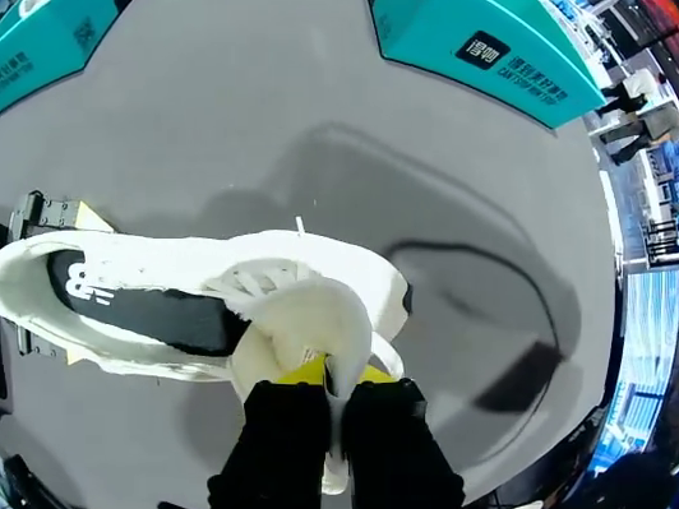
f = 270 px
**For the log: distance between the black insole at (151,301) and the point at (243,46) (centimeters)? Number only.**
27.5

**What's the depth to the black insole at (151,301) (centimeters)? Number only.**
15.5

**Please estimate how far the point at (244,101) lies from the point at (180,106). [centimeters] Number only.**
6.5

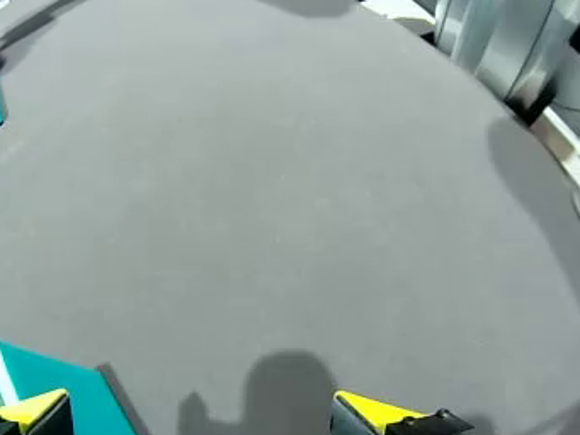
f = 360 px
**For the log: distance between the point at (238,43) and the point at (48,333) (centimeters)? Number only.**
43.7

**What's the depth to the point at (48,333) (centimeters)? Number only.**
25.6

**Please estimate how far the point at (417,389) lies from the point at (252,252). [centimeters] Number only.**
18.7

